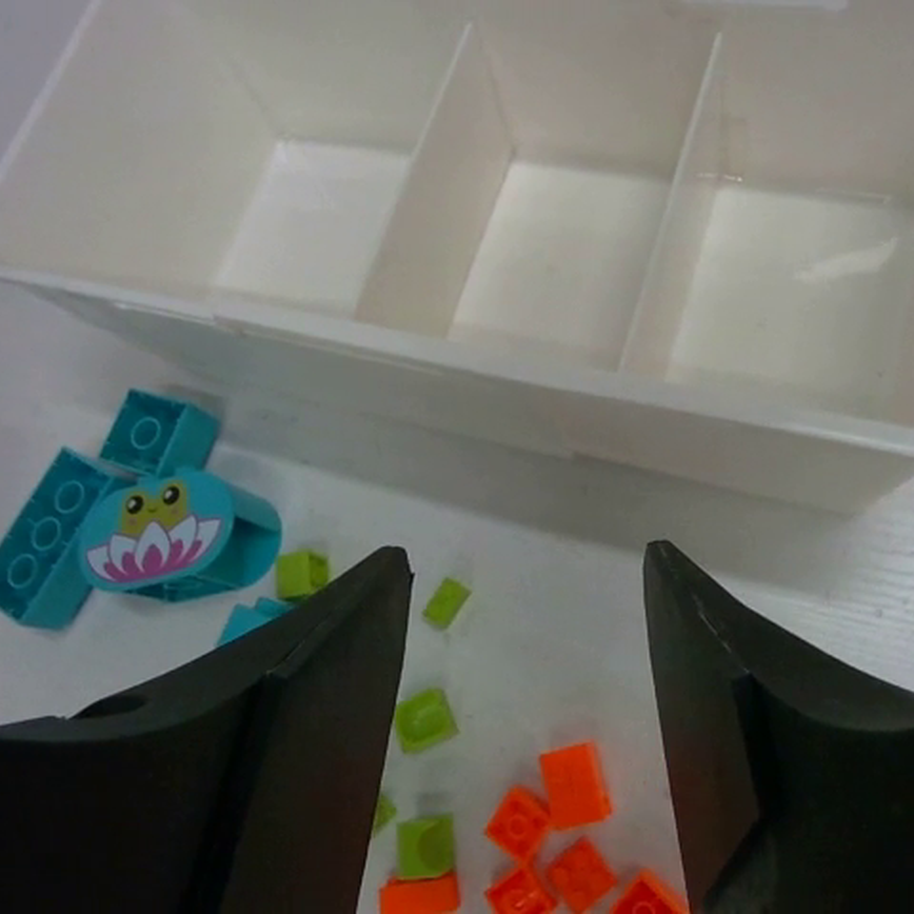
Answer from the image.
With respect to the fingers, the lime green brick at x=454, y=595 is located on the left.
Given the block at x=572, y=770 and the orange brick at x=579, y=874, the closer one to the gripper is the block.
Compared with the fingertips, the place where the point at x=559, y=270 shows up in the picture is higher.
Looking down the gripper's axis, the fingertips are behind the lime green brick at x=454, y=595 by 5cm.
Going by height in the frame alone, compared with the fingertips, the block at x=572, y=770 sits lower.
